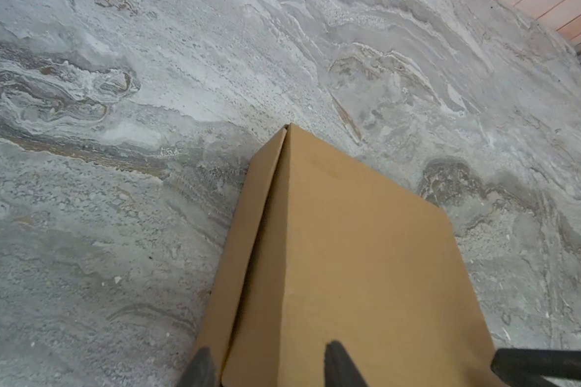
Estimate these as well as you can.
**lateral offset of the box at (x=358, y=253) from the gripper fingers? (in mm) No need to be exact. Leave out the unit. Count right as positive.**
47

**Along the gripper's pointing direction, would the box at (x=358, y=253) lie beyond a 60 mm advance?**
Yes.

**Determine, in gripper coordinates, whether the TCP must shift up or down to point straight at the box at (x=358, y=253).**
down

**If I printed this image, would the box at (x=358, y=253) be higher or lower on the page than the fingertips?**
Higher.

